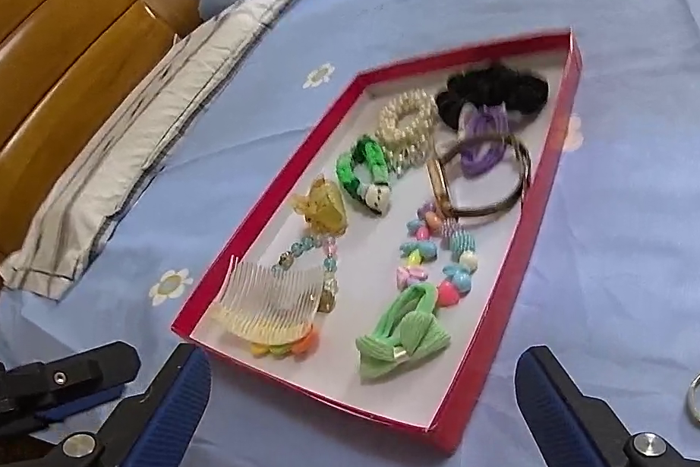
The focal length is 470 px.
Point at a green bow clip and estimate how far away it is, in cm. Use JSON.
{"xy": [406, 335], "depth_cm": 21.0}
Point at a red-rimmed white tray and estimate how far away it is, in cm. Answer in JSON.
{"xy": [448, 393], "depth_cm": 16.6}
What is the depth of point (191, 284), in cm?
38.3
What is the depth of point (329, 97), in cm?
49.1
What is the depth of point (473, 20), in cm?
43.2
